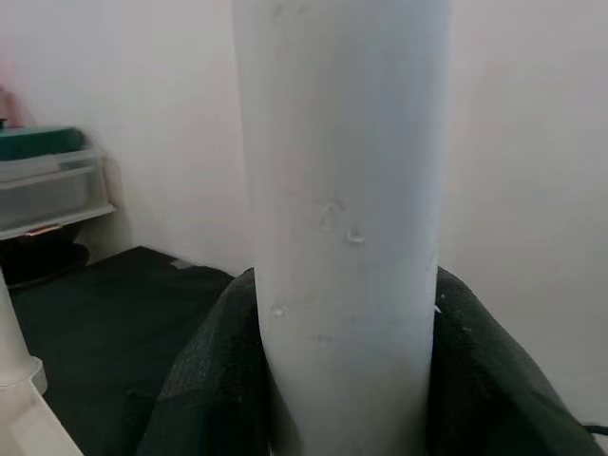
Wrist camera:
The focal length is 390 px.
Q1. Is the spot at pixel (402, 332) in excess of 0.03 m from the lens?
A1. yes

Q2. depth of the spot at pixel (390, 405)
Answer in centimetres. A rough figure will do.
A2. 6 cm

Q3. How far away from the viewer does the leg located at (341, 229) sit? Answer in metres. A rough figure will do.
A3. 0.06 m

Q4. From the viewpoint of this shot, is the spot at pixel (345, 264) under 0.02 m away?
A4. no

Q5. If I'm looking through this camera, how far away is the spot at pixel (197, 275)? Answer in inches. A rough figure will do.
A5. 32 in

